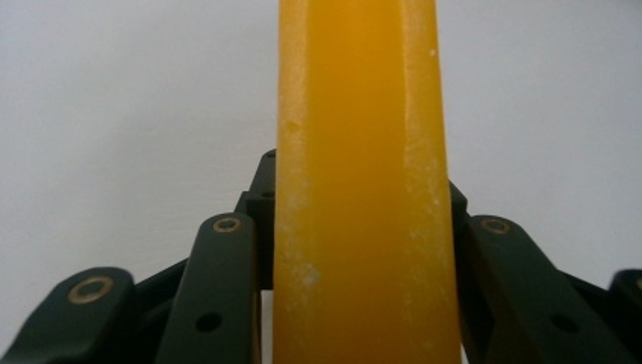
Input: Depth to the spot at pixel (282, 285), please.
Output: 6.9 cm
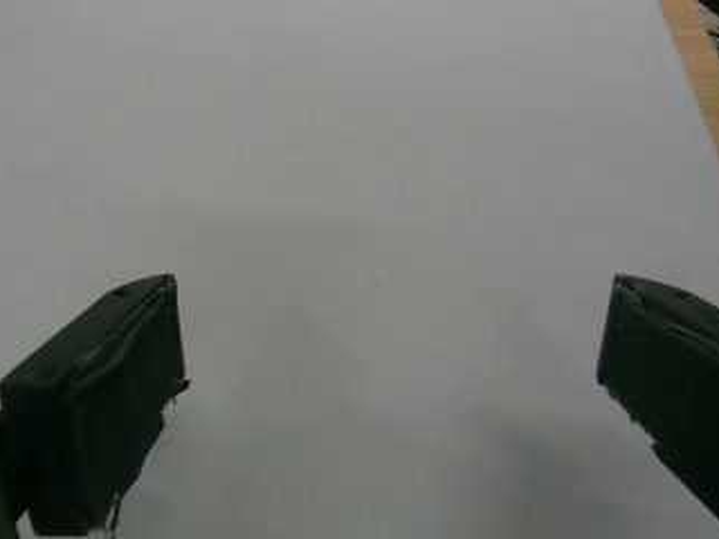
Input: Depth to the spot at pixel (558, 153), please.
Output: 18.5 cm
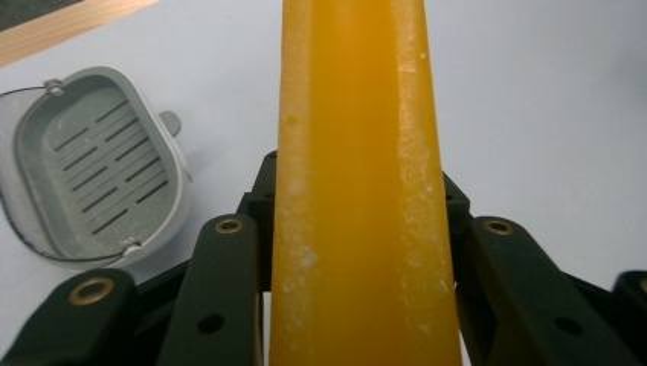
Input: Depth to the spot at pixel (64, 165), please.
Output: 20.4 cm
